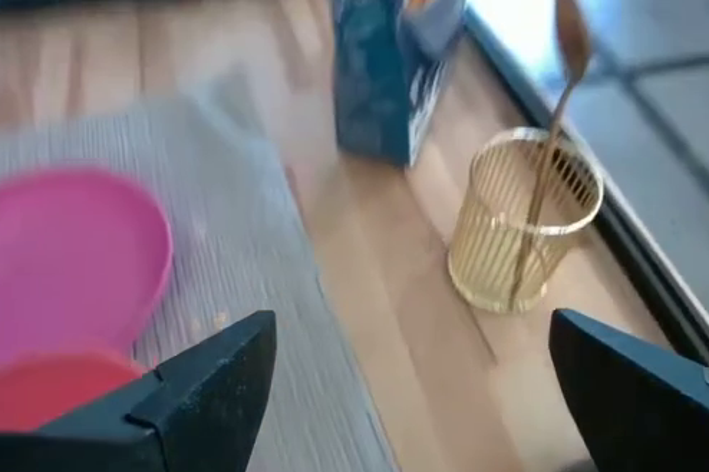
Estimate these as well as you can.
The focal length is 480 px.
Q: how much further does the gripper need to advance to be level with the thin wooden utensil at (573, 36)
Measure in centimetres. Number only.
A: 19.2
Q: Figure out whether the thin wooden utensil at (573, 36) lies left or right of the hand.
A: right
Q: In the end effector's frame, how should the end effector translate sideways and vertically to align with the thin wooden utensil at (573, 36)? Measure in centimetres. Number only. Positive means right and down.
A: 9.5, -7.9
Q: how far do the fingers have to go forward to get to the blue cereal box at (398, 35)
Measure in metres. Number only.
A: 0.259
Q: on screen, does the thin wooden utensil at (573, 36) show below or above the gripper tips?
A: above
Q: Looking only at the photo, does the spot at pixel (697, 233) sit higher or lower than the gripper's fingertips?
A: higher
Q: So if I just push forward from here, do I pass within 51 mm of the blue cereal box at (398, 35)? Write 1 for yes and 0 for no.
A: 0
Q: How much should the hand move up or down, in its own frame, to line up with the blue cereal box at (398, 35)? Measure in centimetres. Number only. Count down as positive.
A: -8.5
